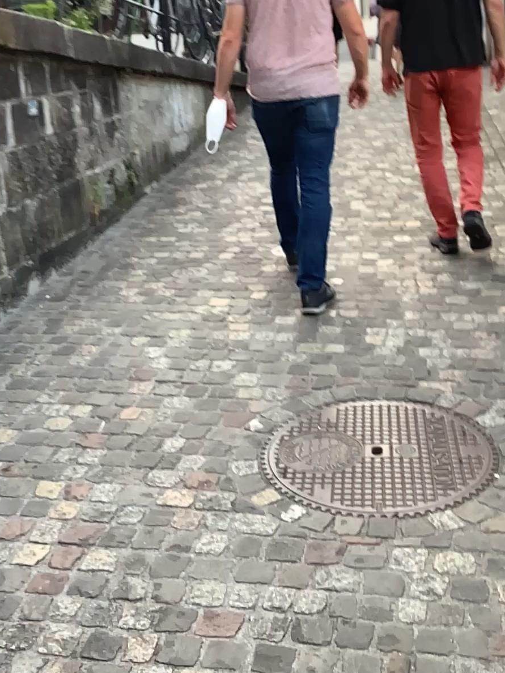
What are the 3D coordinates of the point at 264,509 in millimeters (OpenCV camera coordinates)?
(35, 488, 2623)

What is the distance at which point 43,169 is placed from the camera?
15.4ft

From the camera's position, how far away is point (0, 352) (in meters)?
3.82

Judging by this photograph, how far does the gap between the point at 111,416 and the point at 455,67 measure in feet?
7.99

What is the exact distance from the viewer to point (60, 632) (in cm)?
221

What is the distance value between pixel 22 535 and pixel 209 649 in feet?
2.39

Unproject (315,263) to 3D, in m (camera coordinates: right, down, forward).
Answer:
(0.28, -0.33, 4.09)

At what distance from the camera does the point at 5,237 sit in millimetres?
4232

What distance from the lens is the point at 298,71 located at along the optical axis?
3.77 meters

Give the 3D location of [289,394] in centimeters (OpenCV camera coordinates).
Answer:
(14, 21, 329)

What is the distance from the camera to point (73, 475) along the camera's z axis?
9.40ft

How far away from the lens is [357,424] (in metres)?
3.05

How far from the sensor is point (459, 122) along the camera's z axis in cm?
436

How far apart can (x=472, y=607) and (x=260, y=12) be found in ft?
8.35

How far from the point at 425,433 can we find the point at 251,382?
733 mm

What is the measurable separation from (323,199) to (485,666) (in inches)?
96.6

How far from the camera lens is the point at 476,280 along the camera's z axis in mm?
4226

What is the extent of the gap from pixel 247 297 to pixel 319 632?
2.29m

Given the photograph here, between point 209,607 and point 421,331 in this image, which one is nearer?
point 209,607
